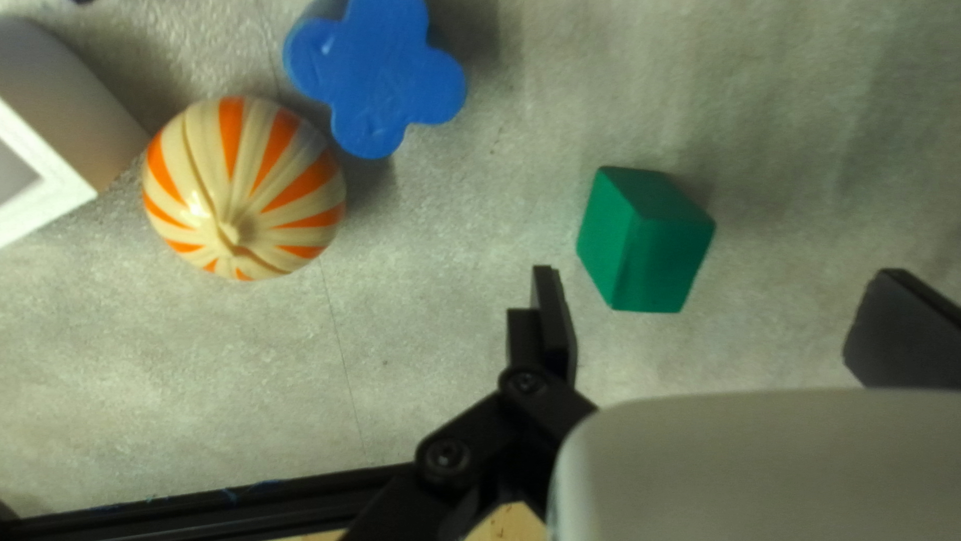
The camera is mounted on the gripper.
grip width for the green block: 4.6 cm.
